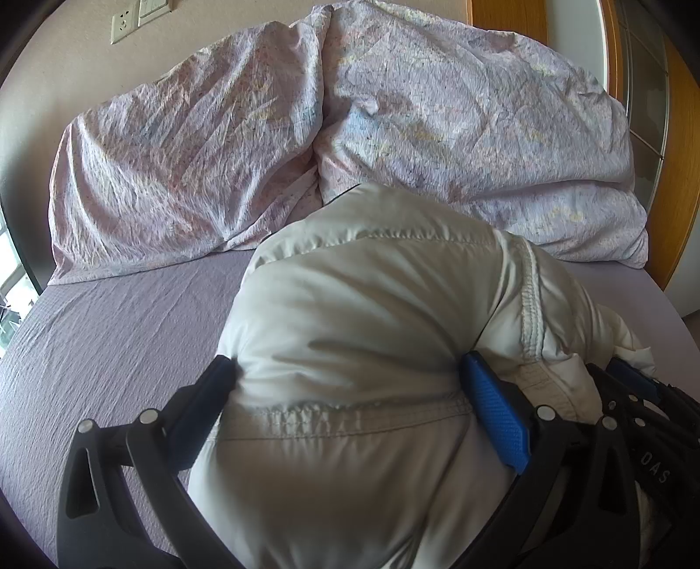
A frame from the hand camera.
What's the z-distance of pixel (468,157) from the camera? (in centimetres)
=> approximately 25.0 cm
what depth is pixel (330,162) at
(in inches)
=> approximately 10.6 in
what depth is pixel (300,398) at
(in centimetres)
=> approximately 8.2 cm
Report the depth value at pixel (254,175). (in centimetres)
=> approximately 25.7 cm
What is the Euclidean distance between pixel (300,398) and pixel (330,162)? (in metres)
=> approximately 0.254 m
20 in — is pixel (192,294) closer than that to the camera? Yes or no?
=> yes
